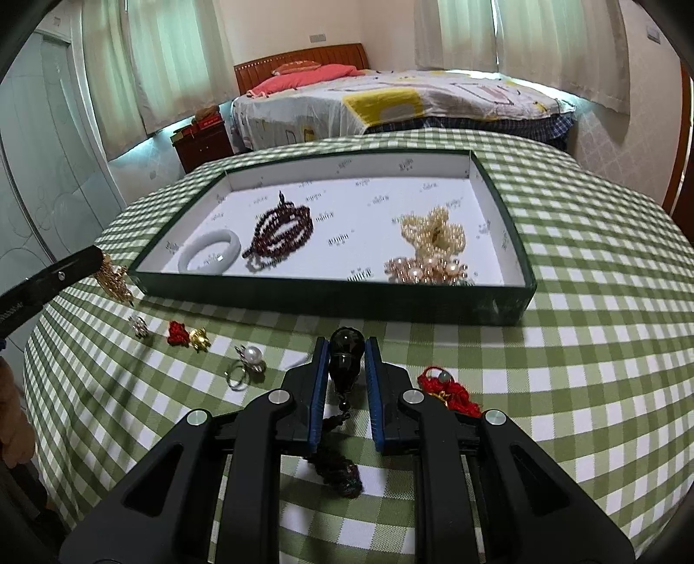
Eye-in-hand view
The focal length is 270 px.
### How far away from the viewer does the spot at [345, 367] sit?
11.0 cm or so.

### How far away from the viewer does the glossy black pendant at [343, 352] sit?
11.3 cm or so.

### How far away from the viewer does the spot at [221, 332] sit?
17.5 cm or so.

